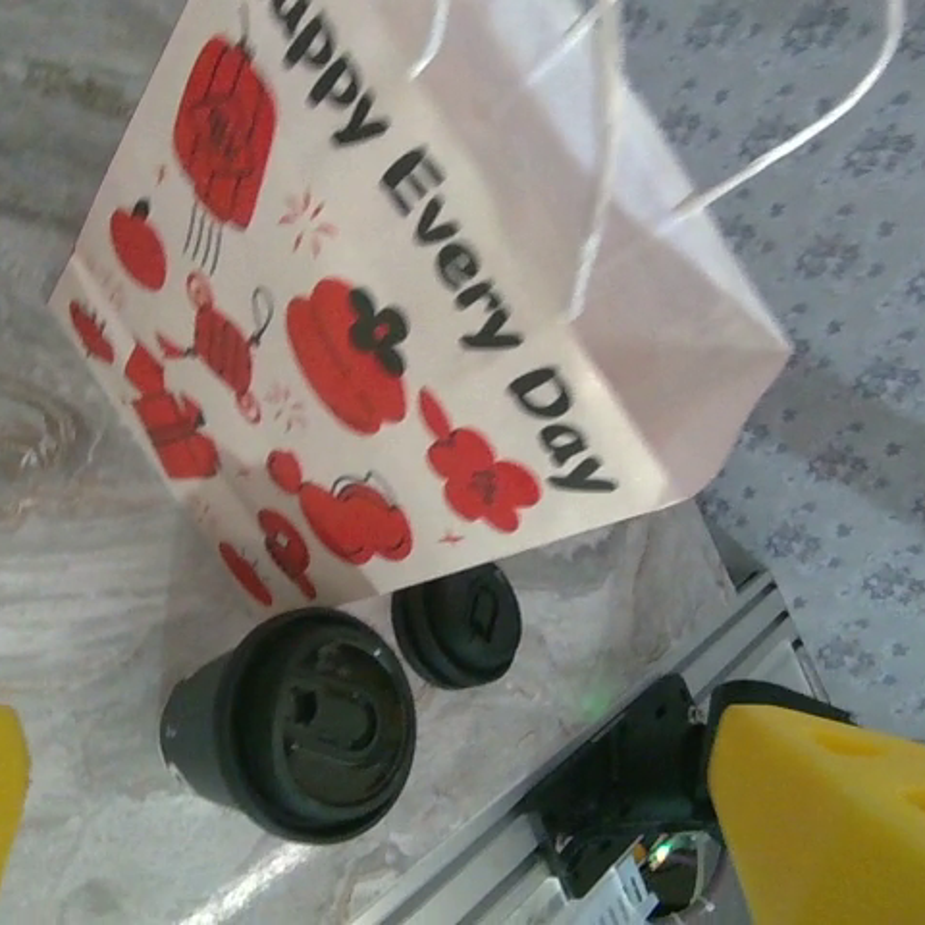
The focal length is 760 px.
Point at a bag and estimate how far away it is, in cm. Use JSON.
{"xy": [407, 290], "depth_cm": 23.2}
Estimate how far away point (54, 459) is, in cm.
38.0
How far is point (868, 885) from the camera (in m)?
0.07
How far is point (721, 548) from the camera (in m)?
0.77
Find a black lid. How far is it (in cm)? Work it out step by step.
Position in the image: (291, 721)
Edges: (321, 611), (321, 841)
Size in the image = 841 - 611 = 230 px
True size: about 8.4 cm
Depth = focal length * true size / size in the image = 760 * 8.4 / 230 = 27.8 cm
